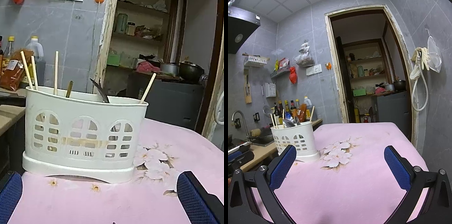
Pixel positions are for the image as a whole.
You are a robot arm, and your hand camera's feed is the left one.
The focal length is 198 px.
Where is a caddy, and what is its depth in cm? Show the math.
Pixel: (85, 134)
Edge pixels: (25, 111), (139, 135)
Apparent span = sqrt((139 - 25)^2 + (135 - 111)^2) = 116 px
Real span: about 17.4 cm
Depth = focal length * real span / apparent span = 198 * 17.4 / 116 = 29.7 cm
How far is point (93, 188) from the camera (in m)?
0.276
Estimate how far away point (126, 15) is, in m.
2.051
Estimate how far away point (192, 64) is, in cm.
138.8
